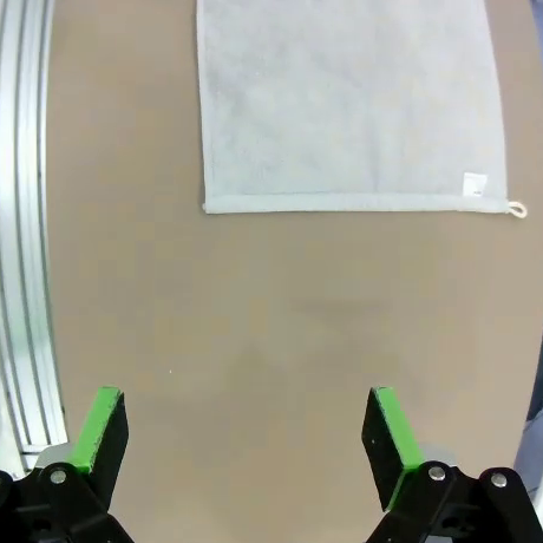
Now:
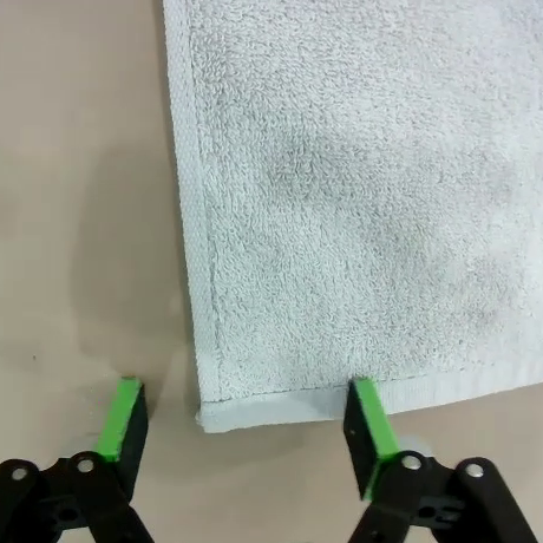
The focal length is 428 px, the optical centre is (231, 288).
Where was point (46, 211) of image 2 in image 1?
[154, 124]
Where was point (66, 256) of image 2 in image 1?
[159, 140]
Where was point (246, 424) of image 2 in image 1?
[222, 215]
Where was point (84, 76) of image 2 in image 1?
[172, 82]
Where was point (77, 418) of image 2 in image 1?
[149, 212]
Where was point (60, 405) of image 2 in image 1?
[143, 205]
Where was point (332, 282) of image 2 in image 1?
[252, 153]
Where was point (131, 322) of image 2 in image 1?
[180, 165]
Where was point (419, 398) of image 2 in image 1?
[296, 209]
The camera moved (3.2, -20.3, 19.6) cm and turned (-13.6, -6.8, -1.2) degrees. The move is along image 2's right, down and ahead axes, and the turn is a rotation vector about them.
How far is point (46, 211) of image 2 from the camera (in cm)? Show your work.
In image 1: (154, 124)
Lens distortion: too large to triangulate
Depth ≈ 12.0 cm
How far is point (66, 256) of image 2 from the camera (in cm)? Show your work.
In image 1: (159, 140)
Lens distortion: too large to triangulate
Depth ≈ 12.6 cm
